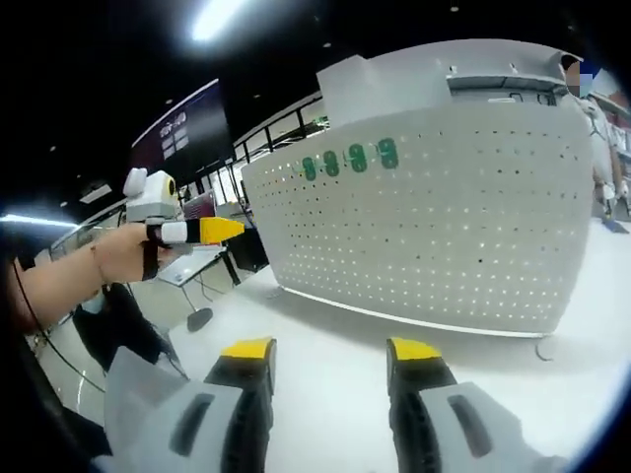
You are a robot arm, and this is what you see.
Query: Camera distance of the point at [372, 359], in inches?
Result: 12.6
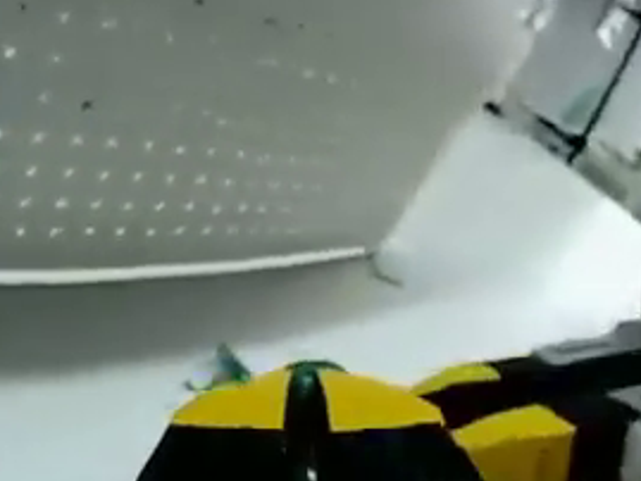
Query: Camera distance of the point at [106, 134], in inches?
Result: 11.4
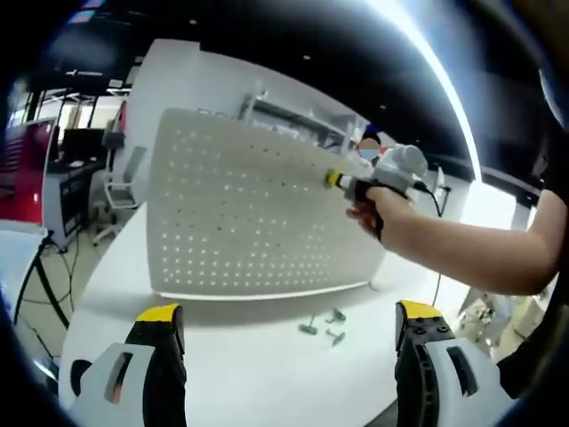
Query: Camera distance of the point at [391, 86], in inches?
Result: 79.5
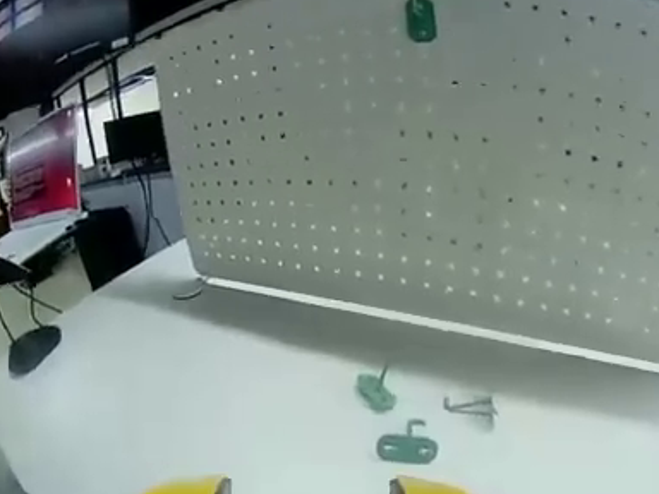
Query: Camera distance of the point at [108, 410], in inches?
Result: 11.2
